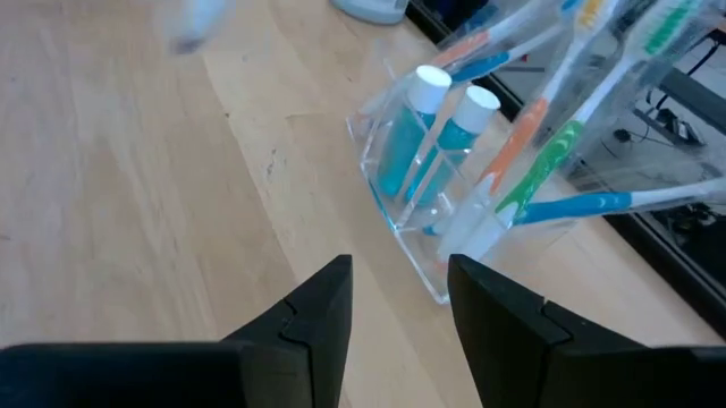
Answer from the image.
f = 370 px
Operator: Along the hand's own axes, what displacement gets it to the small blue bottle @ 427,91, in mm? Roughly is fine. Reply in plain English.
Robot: The end effector reaches the small blue bottle @ 427,91 with its fingertips after moving 26 millimeters right, 44 millimeters up and 127 millimeters forward.
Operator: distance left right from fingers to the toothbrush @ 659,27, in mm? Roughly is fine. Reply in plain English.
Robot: The side offset from the fingertips to the toothbrush @ 659,27 works out to 110 millimeters right.
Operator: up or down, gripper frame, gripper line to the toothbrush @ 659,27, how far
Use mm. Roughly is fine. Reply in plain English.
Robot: Relative to where the jaws point in the wrist view, the toothbrush @ 659,27 is 72 millimeters up.
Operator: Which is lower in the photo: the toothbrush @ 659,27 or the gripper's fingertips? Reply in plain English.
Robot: In the photo, the gripper's fingertips appear lower than the toothbrush @ 659,27.
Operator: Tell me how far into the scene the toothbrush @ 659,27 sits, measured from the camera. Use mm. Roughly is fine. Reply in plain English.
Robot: The distance between the camera and the toothbrush @ 659,27 comes out to 148 millimeters.
